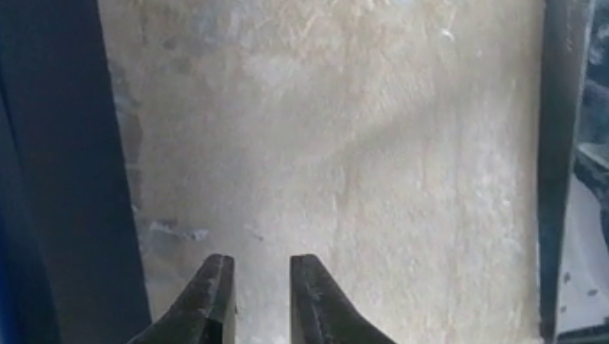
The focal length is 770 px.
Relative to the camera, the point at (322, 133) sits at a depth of 0.176 m.
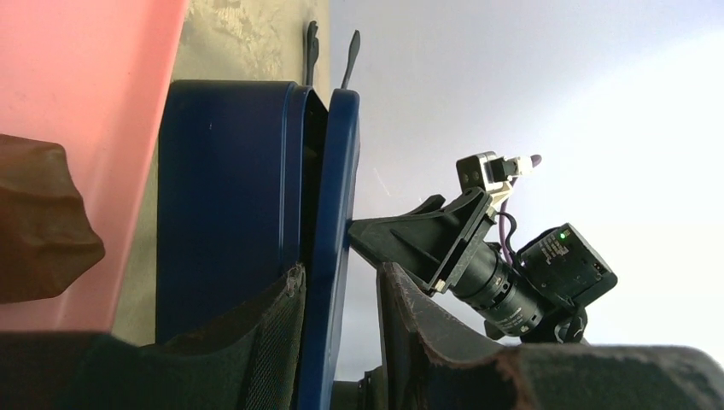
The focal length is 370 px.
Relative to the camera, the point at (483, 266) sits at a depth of 0.325 m.
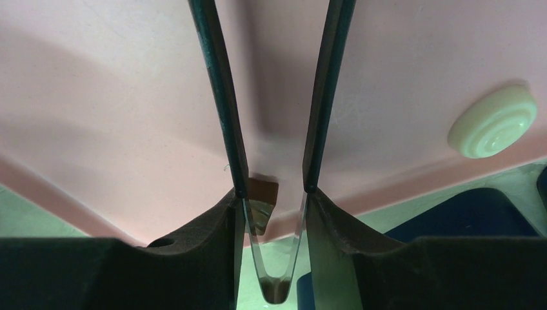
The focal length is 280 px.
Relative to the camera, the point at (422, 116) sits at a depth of 0.136 m.
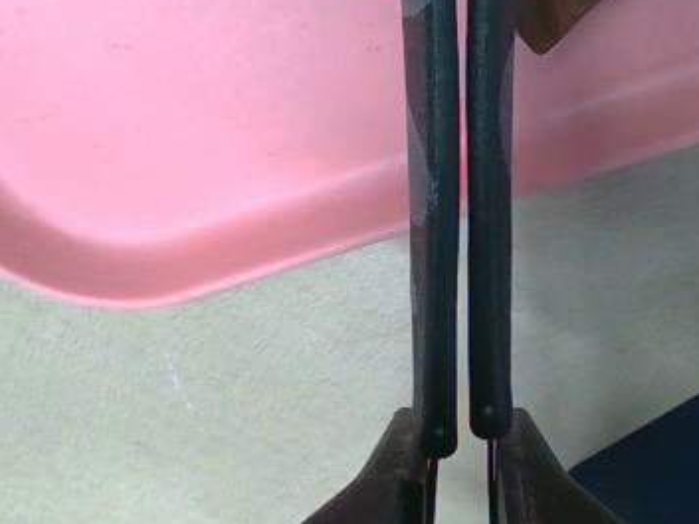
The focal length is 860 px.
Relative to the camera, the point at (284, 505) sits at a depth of 0.218 m.
